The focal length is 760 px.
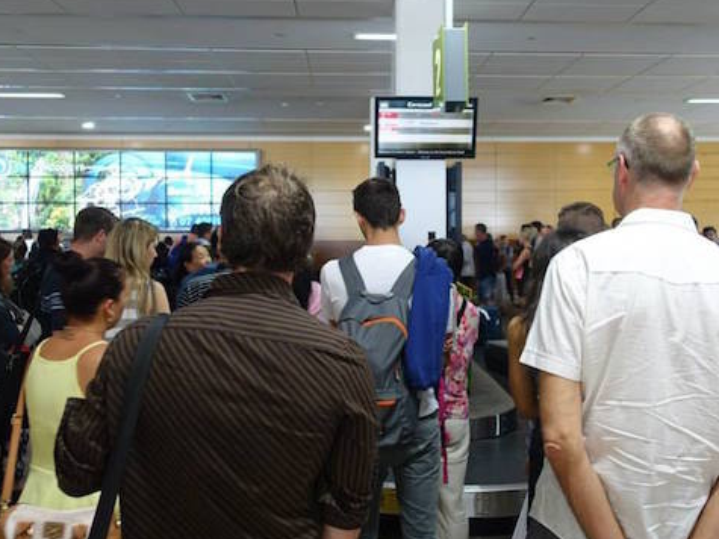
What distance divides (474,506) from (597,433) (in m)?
3.19

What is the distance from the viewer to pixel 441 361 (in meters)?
2.83

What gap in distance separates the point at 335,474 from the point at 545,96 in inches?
486

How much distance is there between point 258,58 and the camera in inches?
387

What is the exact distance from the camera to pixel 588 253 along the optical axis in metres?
1.67

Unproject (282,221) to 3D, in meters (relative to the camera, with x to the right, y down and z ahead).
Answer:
(-0.15, -0.09, 1.50)

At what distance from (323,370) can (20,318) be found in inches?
147

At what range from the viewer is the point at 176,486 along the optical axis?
1449 mm

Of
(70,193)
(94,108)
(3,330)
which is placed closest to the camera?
(3,330)

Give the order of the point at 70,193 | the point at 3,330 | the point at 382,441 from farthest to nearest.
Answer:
the point at 70,193, the point at 3,330, the point at 382,441

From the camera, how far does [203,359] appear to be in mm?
1416

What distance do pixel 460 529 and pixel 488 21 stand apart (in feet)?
19.2

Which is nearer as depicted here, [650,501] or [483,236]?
[650,501]

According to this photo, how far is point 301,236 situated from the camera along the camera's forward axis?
1539 millimetres

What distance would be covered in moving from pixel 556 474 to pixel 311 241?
753 millimetres

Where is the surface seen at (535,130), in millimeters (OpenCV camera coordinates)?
(4290, -3383, 18253)

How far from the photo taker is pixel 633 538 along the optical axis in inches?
64.8

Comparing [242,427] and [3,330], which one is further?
[3,330]

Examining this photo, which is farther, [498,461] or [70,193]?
[70,193]

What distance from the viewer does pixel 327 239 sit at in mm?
19815

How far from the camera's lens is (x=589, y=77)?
1114 cm

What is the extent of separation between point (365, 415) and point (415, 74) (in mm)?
5665

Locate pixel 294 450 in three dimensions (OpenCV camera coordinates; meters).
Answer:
(-0.12, 0.34, 1.44)
